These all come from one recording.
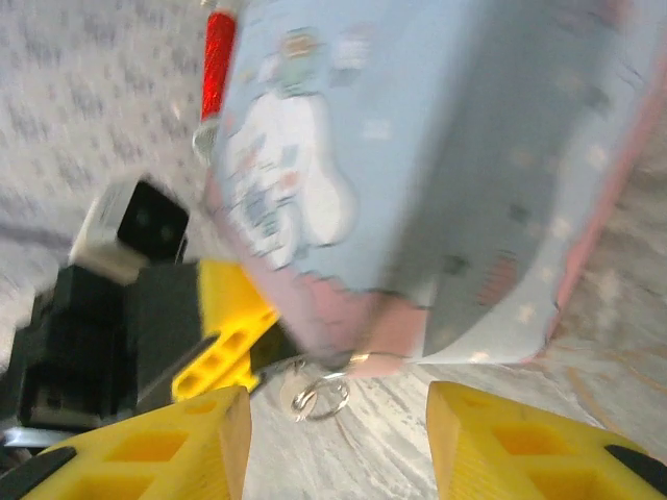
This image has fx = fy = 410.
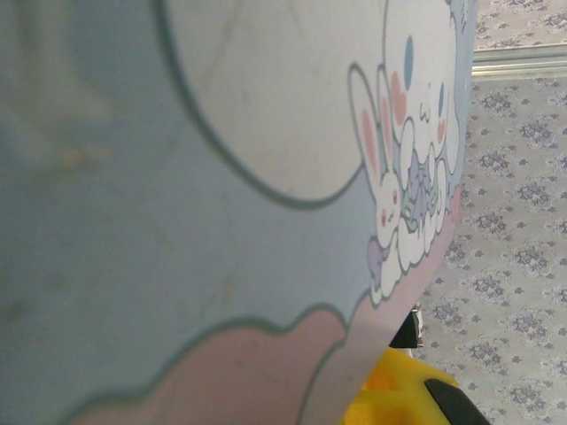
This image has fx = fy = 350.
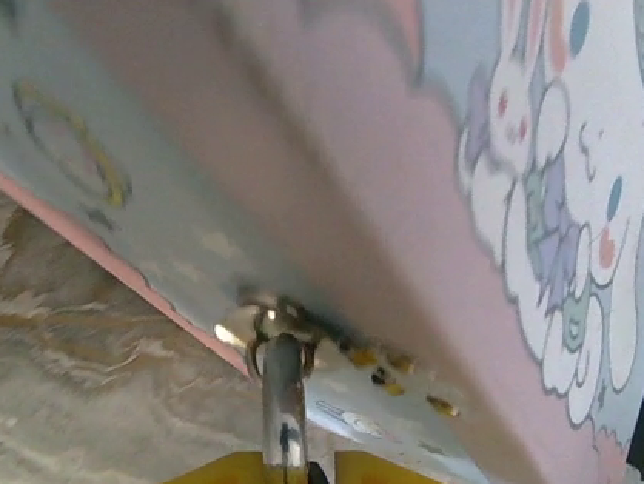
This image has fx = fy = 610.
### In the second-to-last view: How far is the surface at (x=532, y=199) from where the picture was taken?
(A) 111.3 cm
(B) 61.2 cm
B

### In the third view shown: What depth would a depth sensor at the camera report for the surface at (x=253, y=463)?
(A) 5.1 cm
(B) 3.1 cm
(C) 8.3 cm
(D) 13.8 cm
C

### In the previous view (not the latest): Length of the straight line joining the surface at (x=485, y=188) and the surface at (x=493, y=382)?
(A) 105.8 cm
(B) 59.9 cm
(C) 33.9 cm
C

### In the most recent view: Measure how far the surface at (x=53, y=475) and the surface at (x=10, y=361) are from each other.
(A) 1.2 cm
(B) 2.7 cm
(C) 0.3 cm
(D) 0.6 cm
B

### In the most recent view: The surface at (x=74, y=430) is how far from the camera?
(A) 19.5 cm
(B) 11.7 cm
B

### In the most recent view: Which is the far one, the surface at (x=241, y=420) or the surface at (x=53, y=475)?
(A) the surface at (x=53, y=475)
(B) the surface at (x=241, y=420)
B

